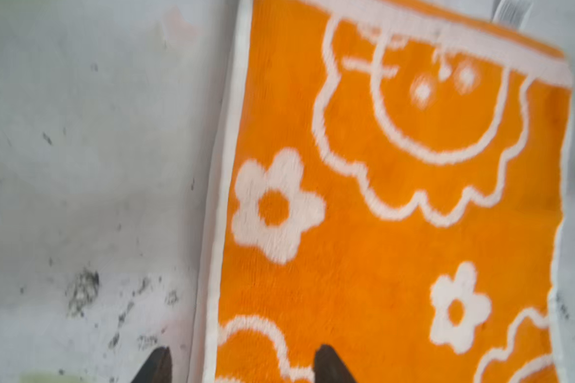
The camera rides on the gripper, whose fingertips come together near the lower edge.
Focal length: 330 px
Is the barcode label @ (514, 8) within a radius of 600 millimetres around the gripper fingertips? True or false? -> true
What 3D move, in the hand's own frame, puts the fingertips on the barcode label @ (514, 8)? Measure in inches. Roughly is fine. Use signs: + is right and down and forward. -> 7, -3, 7
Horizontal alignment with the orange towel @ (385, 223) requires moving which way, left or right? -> right
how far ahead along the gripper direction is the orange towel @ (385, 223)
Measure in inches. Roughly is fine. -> 4
